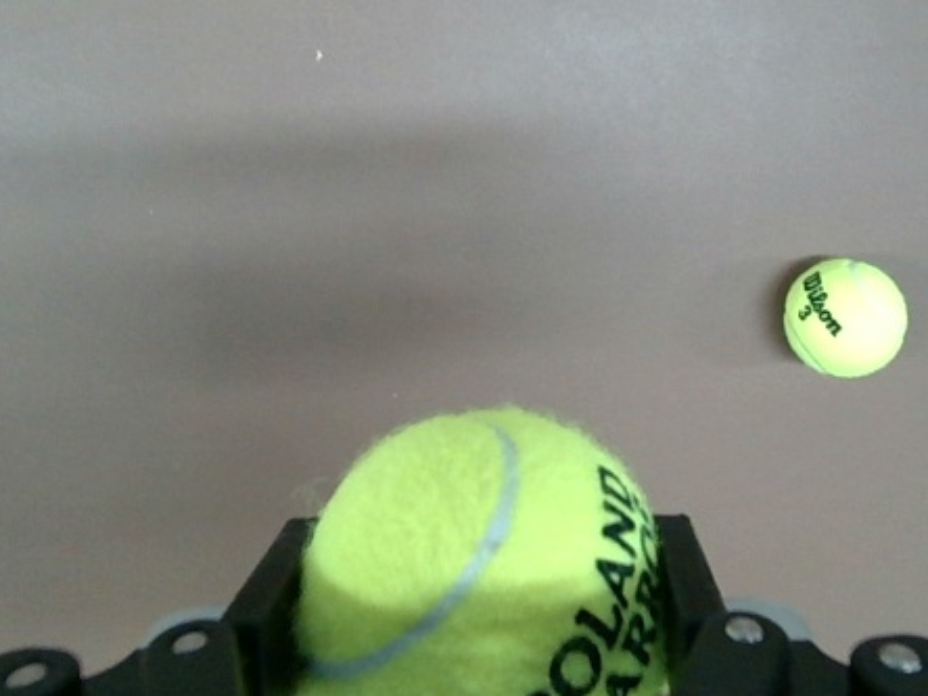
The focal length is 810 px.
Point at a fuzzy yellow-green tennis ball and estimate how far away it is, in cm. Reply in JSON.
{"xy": [479, 611], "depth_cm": 11.2}
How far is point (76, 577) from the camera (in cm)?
51.4
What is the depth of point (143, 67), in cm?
45.7
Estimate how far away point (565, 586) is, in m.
0.115
